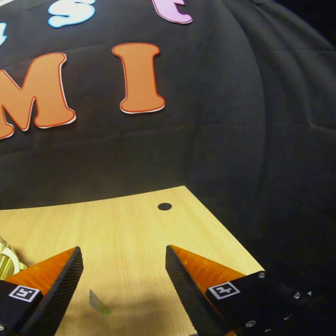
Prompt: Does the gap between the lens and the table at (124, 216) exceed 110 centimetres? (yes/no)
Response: no

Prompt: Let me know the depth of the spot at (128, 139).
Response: The spot at (128, 139) sits about 63.8 centimetres away.

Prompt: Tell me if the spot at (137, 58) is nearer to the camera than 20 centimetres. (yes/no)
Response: no

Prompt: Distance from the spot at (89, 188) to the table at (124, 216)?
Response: About 21.0 centimetres, straight-line.

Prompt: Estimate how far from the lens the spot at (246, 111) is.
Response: I'd estimate 65.2 centimetres.

